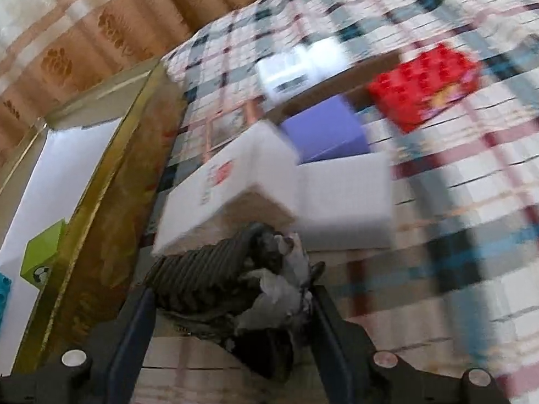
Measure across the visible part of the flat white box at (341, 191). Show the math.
True size ≈ 3.8 cm
Opposite edges: (340, 159), (344, 250)
Size in pixels = √((344 − 340)² + (250 − 159)²) = 91 px
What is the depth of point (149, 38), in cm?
61.2
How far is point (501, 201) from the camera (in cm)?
10.7
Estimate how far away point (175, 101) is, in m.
0.281
